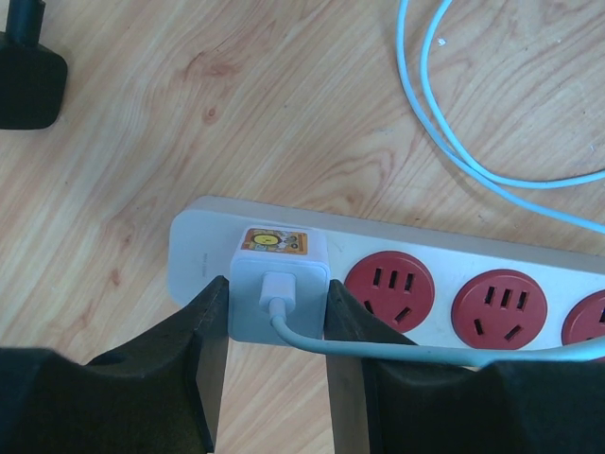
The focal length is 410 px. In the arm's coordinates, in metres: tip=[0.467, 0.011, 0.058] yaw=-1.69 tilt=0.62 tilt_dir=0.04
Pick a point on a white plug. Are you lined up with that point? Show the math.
White plug: at (278, 270)
Where the gripper would land if it went straight down: (279, 281)
Error right in the image ≈ 0.002 m
Error up in the image ≈ 0.010 m
Image right, in the arm's axes = (cos(yaw), sin(yaw)) = (cos(-1.69), sin(-1.69)) = (-0.119, -0.993)
Image up, in the arm's axes = (-sin(yaw), cos(yaw)) = (0.993, -0.119)
Move = error right × image right + error up × image up = 0.002 × (-0.119, -0.993) + 0.010 × (0.993, -0.119) = (0.010, -0.003) m
Target = tip + move = (0.467, 0.011) + (0.010, -0.003) = (0.477, 0.008) m
Distance to move = √(0.010² + (-0.003)²) = 0.010 m
Lined up (within 0.02 m)? 0.010 < 0.02, so yes
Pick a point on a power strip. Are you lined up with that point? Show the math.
Power strip: at (199, 248)
Where the gripper would land if it went straight down: (279, 281)
Error right in the image ≈ -0.036 m
Error up in the image ≈ 0.005 m
Image right, in the arm's axes = (cos(yaw), sin(yaw)) = (cos(-1.69), sin(-1.69)) = (-0.119, -0.993)
Image up, in the arm's axes = (-sin(yaw), cos(yaw)) = (0.993, -0.119)
Move = error right × image right + error up × image up = -0.036 × (-0.119, -0.993) + 0.005 × (0.993, -0.119) = (0.009, 0.035) m
Target = tip + move = (0.467, 0.011) + (0.009, 0.035) = (0.476, 0.046) m
Distance to move = √(0.009² + 0.035²) = 0.036 m
Lined up (within 0.02 m)? 0.036 ≥ 0.02, so no
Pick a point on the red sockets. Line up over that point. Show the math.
Red sockets: at (497, 306)
Where the gripper would land if it went straight down: (279, 281)
Error right in the image ≈ 0.085 m
Error up in the image ≈ -0.013 m
Image right, in the arm's axes = (cos(yaw), sin(yaw)) = (cos(-1.69), sin(-1.69)) = (-0.119, -0.993)
Image up, in the arm's axes = (-sin(yaw), cos(yaw)) = (0.993, -0.119)
Move = error right × image right + error up × image up = 0.085 × (-0.119, -0.993) + (-0.013) × (0.993, -0.119) = (-0.023, -0.083) m
Target = tip + move = (0.467, 0.011) + (-0.023, -0.083) = (0.444, -0.072) m
Distance to move = √((-0.023)² + (-0.083)²) = 0.086 m
Lined up already (within 0.02 m)? 0.086 ≥ 0.02, so no
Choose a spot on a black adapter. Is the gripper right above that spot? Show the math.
Black adapter: at (11, 76)
Where the gripper would land if it went straight down: (279, 281)
Error right in the image ≈ -0.108 m
Error up in the image ≈ 0.072 m
Image right, in the arm's axes = (cos(yaw), sin(yaw)) = (cos(-1.69), sin(-1.69)) = (-0.119, -0.993)
Image up, in the arm's axes = (-sin(yaw), cos(yaw)) = (0.993, -0.119)
Move = error right × image right + error up × image up = -0.108 × (-0.119, -0.993) + 0.072 × (0.993, -0.119) = (0.084, 0.099) m
Target = tip + move = (0.467, 0.011) + (0.084, 0.099) = (0.551, 0.110) m
Distance to move = √(0.084² + 0.099²) = 0.130 m
Lined up (within 0.02 m)? 0.130 ≥ 0.02, so no
